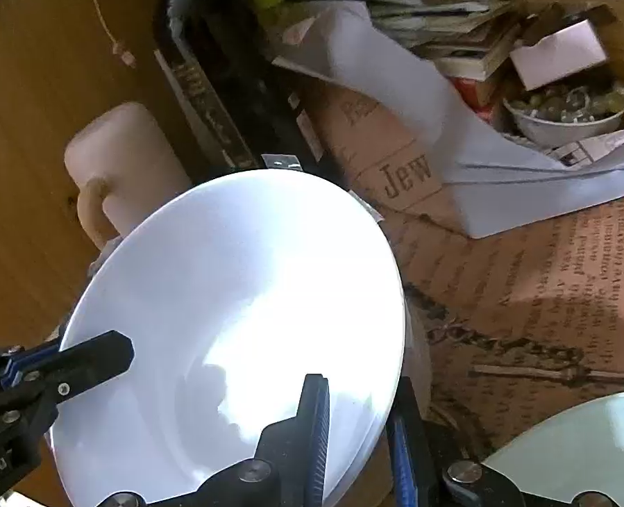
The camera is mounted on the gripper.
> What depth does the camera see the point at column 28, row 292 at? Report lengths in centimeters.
Roughly 32 centimeters
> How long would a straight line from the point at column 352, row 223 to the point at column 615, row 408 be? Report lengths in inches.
Roughly 5 inches
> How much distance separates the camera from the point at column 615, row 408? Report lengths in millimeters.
Roughly 122 millimeters
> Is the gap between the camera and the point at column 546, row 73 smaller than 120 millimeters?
No
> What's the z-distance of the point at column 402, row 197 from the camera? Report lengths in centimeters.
Roughly 29 centimeters
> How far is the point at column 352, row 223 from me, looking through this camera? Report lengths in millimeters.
Roughly 144 millimeters
